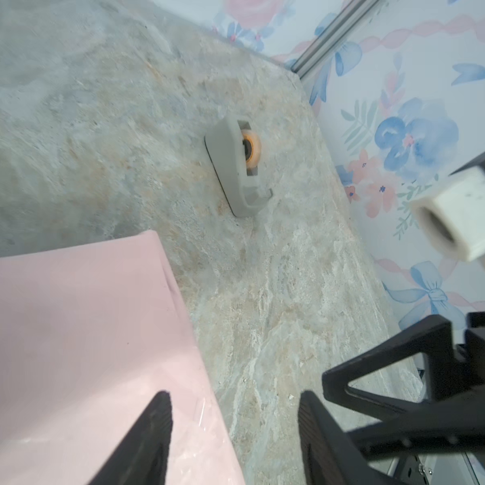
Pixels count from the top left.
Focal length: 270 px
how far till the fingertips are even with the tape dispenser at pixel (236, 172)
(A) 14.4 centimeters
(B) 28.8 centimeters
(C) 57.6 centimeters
B
